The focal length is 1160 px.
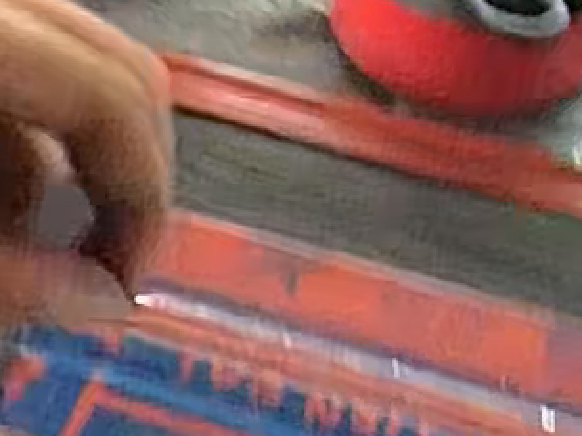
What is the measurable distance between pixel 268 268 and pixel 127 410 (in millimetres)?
70

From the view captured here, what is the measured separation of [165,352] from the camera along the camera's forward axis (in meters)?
0.371

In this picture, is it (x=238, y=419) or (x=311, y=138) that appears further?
(x=311, y=138)

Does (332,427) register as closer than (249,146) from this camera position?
Yes

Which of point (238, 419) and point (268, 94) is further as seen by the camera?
point (268, 94)

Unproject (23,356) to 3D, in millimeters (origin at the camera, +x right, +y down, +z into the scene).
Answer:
(-84, 44, 367)

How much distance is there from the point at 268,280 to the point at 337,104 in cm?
8.9

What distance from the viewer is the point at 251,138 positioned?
1.406ft

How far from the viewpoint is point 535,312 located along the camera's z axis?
387 millimetres

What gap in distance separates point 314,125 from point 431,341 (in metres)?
0.100

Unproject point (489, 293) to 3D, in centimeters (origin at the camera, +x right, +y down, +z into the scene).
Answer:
(6.6, 2.5, 39.1)

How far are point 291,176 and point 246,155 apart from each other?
0.019 meters

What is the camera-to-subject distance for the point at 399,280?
1.289ft

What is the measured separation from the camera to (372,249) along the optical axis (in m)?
0.400

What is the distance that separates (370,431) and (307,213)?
0.280 feet

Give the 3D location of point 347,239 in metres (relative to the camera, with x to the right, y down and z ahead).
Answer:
(0.019, 0.007, 0.402)

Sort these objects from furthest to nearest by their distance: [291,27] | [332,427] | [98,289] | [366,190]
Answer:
[291,27] → [366,190] → [332,427] → [98,289]

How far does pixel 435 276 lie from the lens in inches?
15.54

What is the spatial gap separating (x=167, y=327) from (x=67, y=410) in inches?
1.62

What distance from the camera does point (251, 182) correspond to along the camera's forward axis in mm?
414

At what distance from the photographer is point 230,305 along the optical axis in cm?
38.4

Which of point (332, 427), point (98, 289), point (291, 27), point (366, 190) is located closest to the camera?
point (98, 289)

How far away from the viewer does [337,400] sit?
0.363m
